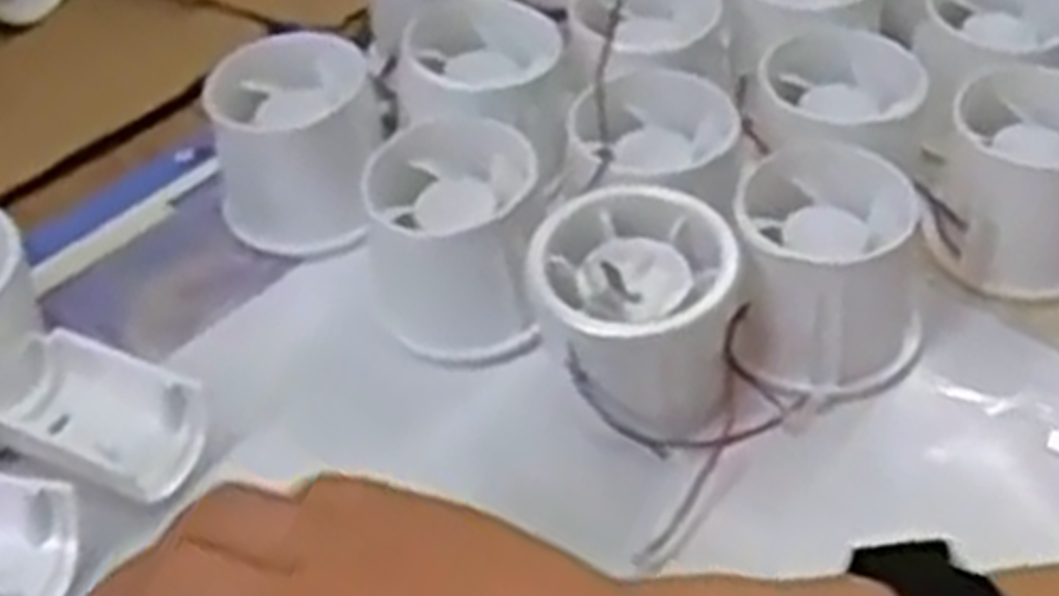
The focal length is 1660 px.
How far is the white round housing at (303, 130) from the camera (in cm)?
52.9
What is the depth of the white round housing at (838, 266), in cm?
47.6
